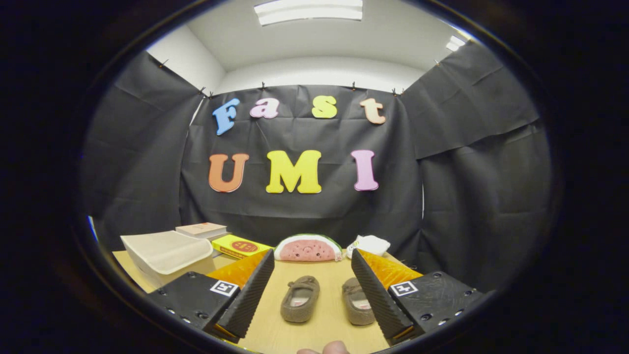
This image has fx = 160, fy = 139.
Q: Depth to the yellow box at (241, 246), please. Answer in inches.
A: roughly 23.0 inches
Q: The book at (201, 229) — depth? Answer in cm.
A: roughly 59.3 centimetres
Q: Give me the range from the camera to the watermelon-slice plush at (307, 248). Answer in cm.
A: roughly 59.4 centimetres
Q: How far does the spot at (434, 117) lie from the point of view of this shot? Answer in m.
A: roughly 0.735 metres
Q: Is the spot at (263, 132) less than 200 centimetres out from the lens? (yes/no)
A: yes
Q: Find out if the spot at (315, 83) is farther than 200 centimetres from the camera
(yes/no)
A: no
